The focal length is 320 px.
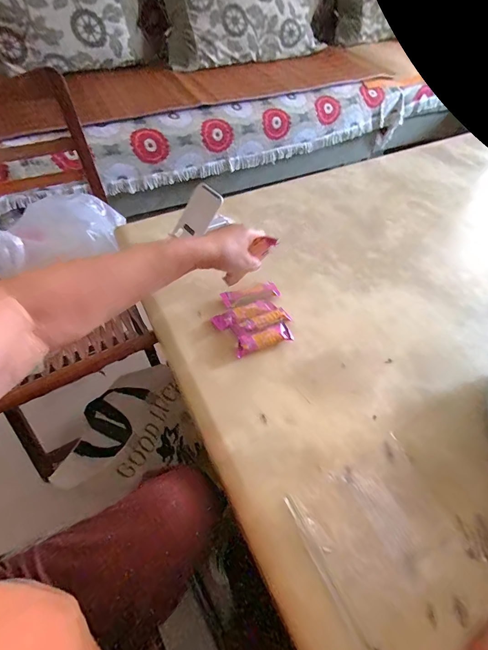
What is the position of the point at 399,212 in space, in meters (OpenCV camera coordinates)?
(0.324, -0.234, 0.654)

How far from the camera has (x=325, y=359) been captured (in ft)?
1.552

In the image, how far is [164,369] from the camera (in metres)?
0.745

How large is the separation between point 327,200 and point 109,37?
1.143m

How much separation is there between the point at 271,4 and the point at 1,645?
1783 millimetres

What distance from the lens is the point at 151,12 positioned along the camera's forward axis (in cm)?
114.5

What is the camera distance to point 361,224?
0.635 meters

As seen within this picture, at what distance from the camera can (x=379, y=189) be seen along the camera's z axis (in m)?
0.690

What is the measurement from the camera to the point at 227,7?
3.854 ft

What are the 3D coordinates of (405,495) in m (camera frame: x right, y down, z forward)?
(0.186, 0.195, 0.383)

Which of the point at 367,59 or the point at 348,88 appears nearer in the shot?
the point at 348,88

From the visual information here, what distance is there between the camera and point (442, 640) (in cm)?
30.6

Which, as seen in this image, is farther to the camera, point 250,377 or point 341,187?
point 341,187

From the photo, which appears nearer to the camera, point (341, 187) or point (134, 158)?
point (341, 187)

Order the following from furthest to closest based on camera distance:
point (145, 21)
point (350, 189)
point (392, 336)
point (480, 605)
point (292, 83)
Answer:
point (292, 83)
point (145, 21)
point (350, 189)
point (392, 336)
point (480, 605)

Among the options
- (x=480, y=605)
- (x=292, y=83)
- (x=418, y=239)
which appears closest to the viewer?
(x=480, y=605)

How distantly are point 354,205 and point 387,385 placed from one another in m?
0.402

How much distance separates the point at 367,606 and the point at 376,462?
135mm

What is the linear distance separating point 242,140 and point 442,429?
112.0 centimetres

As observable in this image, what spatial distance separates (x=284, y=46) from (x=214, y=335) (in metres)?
1.502

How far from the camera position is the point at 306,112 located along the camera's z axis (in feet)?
3.862

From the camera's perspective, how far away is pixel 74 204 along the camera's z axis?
0.640 m

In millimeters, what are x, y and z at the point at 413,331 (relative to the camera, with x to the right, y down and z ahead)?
(262, 9, 498)
